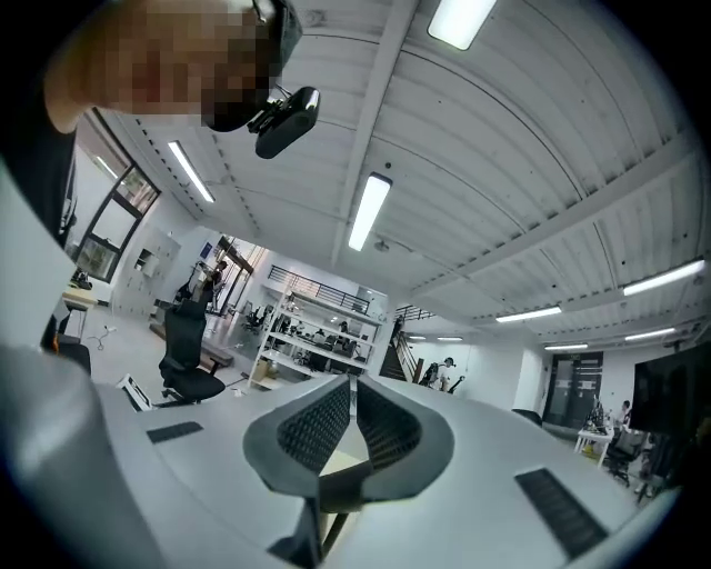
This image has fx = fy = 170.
How far away from the viewer does pixel (372,282) sit?
Answer:
Around 3.82 meters.
I'd like the distance from the camera to pixel (357,150).
Answer:
About 1.16 meters.
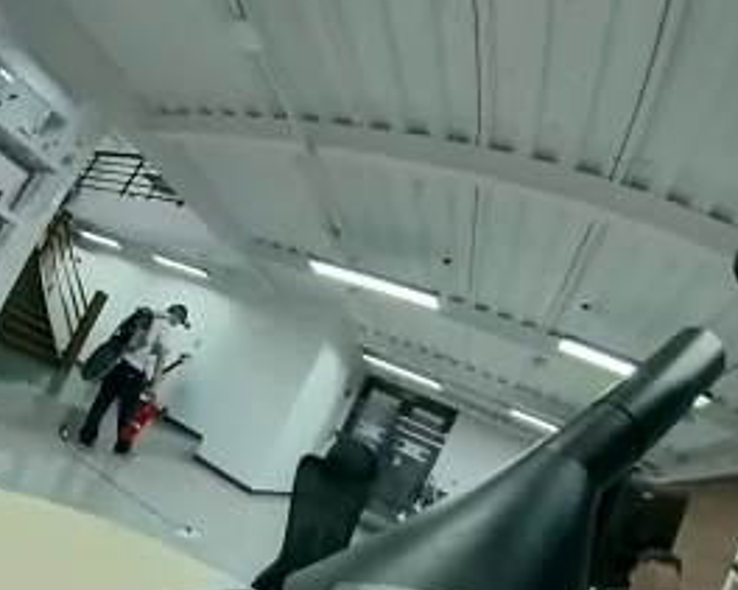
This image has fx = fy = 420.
How far away from the viewer does pixel (286,471) sit?
Answer:
Around 4.90 meters.
I'd like the distance from the camera to pixel (356,490).
Answer:
About 1.77 meters.
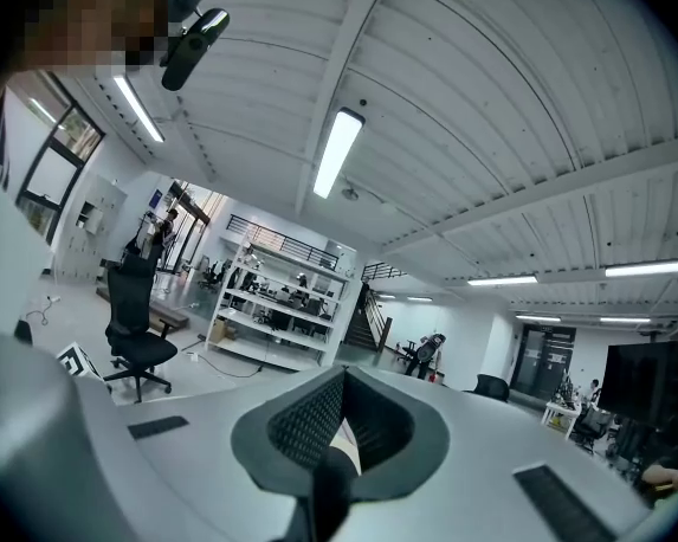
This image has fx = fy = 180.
How far away from the viewer does pixel (346,153) sit?
Answer:
Around 1.38 meters.
I'd like the distance from the camera to pixel (375,247).
Answer:
About 3.85 meters.
